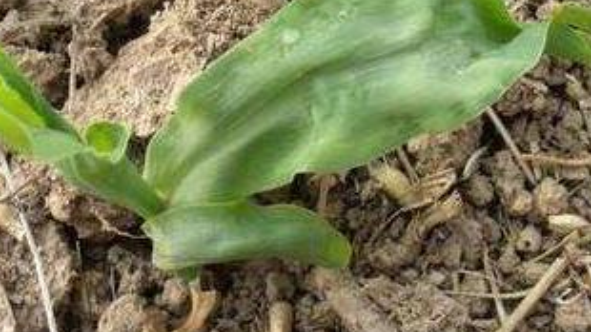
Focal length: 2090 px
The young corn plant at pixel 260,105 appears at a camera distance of 13.1 inches.
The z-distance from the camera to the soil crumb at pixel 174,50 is 14.0 inches.
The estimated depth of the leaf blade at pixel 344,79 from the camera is 13.0 inches.
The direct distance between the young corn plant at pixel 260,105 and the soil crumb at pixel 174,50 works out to 1.1 inches.
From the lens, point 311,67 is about 13.0 inches away.
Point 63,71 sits 14.6 inches from the camera.
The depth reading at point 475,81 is 12.7 inches.
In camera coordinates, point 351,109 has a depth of 12.9 inches.
